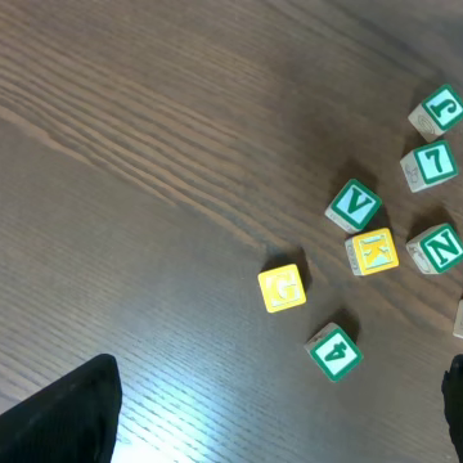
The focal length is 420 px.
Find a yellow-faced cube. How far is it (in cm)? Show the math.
Pixel: (281, 282)
Opposite edges: (262, 294), (302, 283)
Size in pixels = √((302 − 262)² + (294 − 283)²) = 41 px
Real size ≈ 3.1 cm
Depth = focal length × real size / size in pixels = 420 × 3.1 / 41 = 31.8 cm
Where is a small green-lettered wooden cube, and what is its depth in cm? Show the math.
Pixel: (428, 165)
Opposite edges: (405, 174), (452, 157)
Size in pixels = √((452 − 405)² + (174 − 157)²) = 50 px
Real size ≈ 3.8 cm
Depth = focal length × real size / size in pixels = 420 × 3.8 / 50 = 31.9 cm
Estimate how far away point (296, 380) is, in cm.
33.5
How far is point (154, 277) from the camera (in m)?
0.338
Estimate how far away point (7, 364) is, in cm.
32.6
